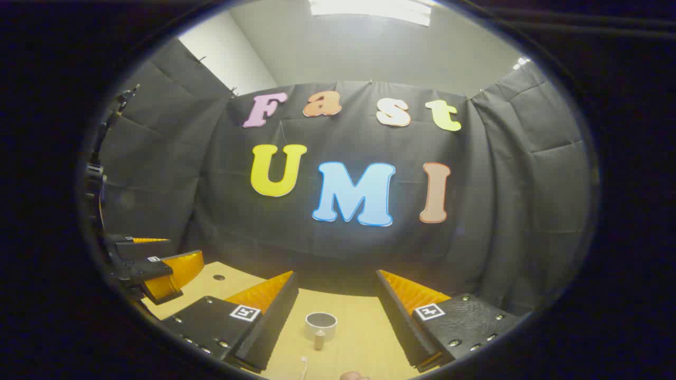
If you stretched a string from the surface at (345, 312) straight to the surface at (390, 228), how long would it be in millimetres? Format: JSON
Answer:
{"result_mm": 431}
Say the depth of the surface at (291, 105). [millimetres] Format: JSON
Answer:
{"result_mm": 891}
As seen in the photo, which lies farther from the camera: the surface at (390, 228) or the surface at (218, 291)? Format: JSON
Answer:
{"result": "surface at (390, 228)"}
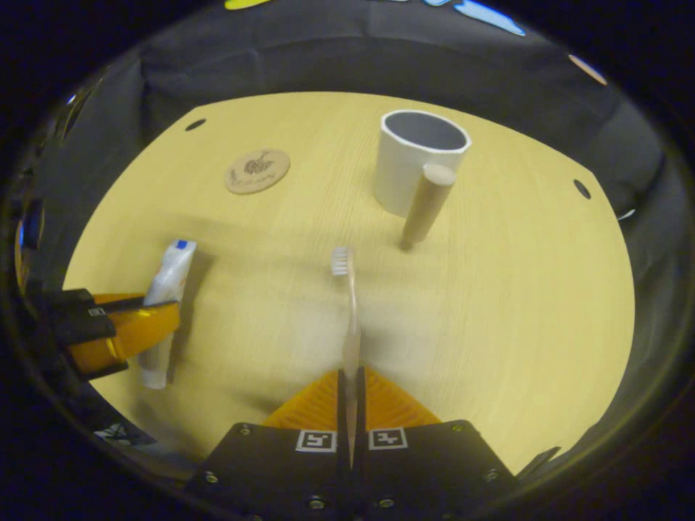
If you stretched a string from the surface at (173, 318) straight to the coaster at pixel (256, 171), how long would it be in millimetres? Format: JSON
Answer:
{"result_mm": 223}
Say the depth of the surface at (288, 148). [millimetres] Format: JSON
Answer:
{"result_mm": 292}
As seen in the photo, which lies farther from the camera: the surface at (195, 312) or the coaster at pixel (256, 171)? Format: JSON
Answer:
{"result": "coaster at pixel (256, 171)"}
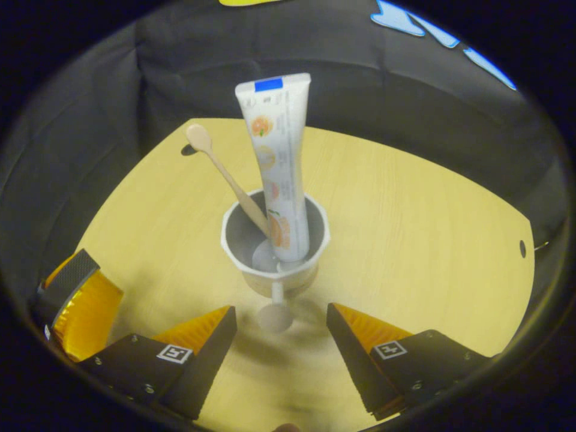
If you stretched a string from the surface at (344, 192) straight to the surface at (171, 182), how long would it be in millimetres? Format: JSON
Answer:
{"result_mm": 348}
Say the depth of the surface at (344, 192). [millimetres] Format: JSON
Answer:
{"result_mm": 325}
As seen in the photo, which lies farther from the camera: the surface at (156, 210) or the surface at (173, 274)? Format: JSON
Answer:
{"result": "surface at (156, 210)"}
